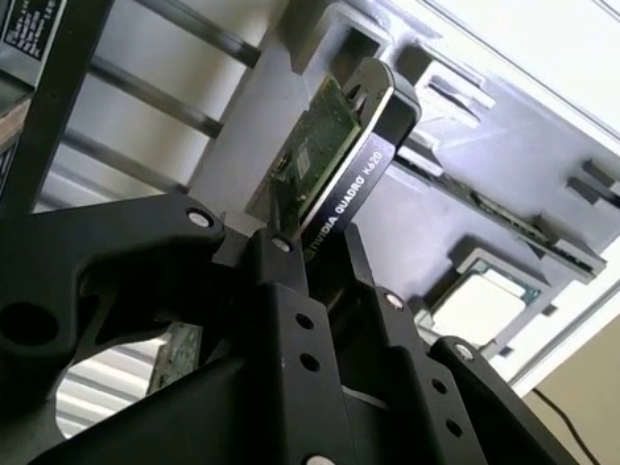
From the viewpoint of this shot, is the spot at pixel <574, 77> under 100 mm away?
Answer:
No
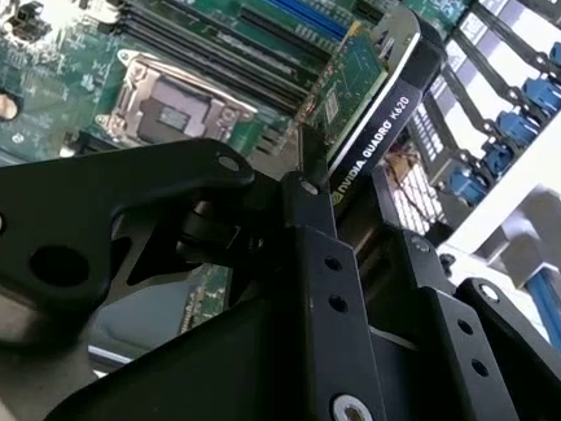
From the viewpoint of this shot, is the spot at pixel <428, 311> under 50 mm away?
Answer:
No
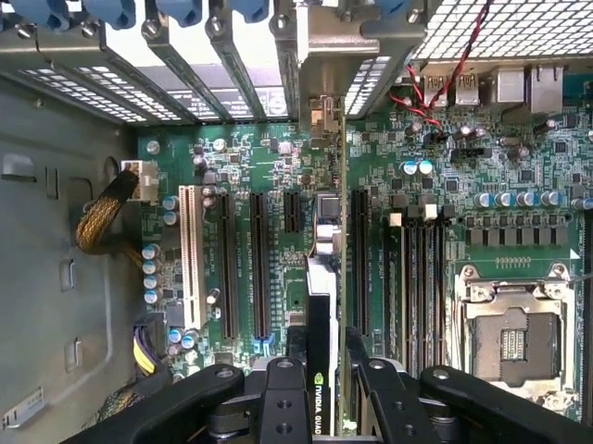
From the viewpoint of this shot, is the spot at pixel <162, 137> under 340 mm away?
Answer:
Yes
